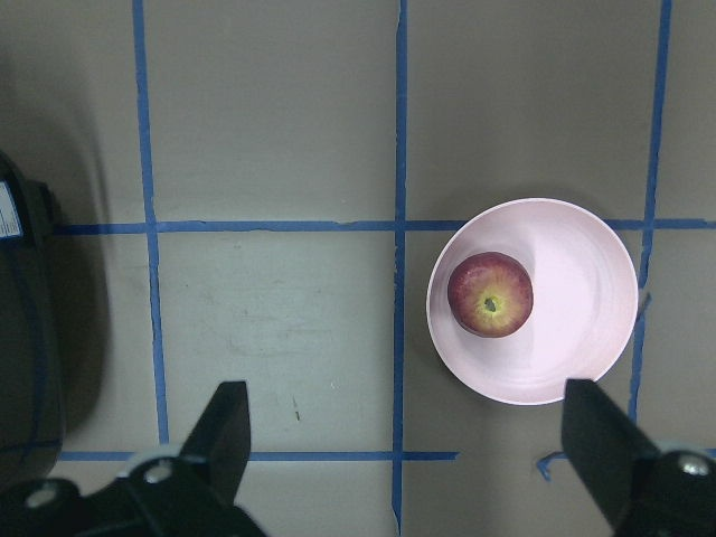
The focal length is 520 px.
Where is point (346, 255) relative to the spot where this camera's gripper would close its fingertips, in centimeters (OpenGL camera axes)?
(-3.2, 4.9, -34.3)

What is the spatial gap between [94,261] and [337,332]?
24.2cm

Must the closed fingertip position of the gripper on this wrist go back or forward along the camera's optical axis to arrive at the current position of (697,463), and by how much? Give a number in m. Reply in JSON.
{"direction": "back", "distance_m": 0.061}

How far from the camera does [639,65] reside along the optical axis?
47.8cm

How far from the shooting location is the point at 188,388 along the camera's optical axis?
20.50 inches

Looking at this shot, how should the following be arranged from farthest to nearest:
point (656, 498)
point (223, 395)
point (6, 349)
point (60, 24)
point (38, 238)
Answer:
point (60, 24) > point (38, 238) > point (6, 349) > point (223, 395) > point (656, 498)

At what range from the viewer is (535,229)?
49.2 centimetres

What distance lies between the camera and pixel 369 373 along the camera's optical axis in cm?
52.0

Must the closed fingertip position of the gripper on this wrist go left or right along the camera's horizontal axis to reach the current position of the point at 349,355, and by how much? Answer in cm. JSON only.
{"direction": "left", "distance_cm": 2.9}

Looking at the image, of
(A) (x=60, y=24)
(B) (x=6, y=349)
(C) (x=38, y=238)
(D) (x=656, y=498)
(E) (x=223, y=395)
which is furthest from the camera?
(A) (x=60, y=24)

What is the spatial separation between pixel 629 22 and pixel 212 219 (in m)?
0.424

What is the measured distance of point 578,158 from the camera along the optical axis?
0.491 metres

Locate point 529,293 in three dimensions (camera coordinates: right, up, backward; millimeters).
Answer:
(137, -23, -440)

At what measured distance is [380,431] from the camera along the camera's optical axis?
52.9 centimetres

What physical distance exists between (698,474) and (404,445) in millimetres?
461

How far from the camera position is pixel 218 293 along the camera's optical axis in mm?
507

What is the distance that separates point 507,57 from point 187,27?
0.952 feet

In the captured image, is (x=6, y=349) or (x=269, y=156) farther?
(x=269, y=156)

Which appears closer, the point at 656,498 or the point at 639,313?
the point at 656,498

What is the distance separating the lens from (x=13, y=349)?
398mm

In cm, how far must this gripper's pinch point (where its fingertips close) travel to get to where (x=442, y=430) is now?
39.7

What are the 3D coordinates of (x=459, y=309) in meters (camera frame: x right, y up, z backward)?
(0.079, -0.037, -0.448)

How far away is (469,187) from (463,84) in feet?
0.307

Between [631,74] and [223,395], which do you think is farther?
[631,74]

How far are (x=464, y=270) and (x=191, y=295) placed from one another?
0.856 ft

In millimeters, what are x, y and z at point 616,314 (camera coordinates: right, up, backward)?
(237, -46, -496)

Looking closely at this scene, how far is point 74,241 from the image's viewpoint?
19.57 inches
